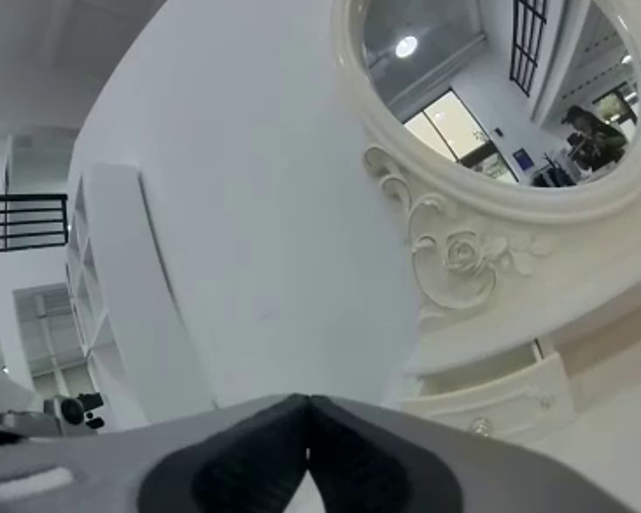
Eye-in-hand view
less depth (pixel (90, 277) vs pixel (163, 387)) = pixel (163, 387)
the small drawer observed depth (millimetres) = 202
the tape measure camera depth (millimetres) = Tape measure not visible.
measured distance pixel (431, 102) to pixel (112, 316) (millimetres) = 1071
